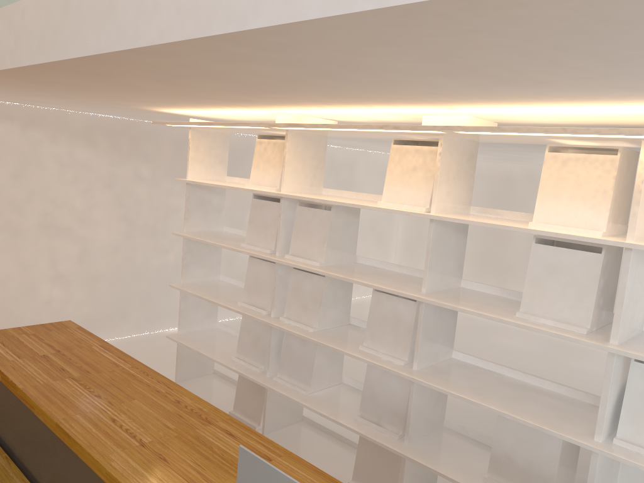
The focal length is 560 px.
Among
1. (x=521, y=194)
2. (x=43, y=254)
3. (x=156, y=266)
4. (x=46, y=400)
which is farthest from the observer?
(x=521, y=194)

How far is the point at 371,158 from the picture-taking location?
676cm

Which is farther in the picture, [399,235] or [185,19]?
[399,235]

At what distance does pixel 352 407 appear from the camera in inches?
106

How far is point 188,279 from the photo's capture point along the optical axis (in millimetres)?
3552

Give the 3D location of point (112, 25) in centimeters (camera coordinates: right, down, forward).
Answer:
(-55, -57, 147)

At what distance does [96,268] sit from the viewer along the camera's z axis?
4468mm

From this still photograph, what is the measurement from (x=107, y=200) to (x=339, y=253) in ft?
8.14

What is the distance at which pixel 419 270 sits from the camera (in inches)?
104

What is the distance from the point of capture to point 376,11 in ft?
2.92

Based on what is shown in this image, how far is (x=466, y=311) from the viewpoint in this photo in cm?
206

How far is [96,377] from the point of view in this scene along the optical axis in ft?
7.75

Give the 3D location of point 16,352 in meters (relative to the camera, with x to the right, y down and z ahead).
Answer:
(-1.40, 0.51, 2.56)

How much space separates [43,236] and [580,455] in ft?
12.9

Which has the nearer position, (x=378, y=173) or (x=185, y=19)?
(x=185, y=19)

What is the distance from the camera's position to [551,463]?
1992mm

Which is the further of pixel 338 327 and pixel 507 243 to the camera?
pixel 507 243

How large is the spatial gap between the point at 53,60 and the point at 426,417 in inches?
78.5

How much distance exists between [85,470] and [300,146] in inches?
69.4

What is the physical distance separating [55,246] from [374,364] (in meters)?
2.93

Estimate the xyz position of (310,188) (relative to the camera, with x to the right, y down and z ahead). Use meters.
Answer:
(-0.06, -0.28, 2.99)

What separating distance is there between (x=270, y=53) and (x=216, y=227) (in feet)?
7.99

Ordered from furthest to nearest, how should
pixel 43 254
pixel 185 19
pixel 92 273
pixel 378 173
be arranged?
pixel 378 173
pixel 92 273
pixel 43 254
pixel 185 19
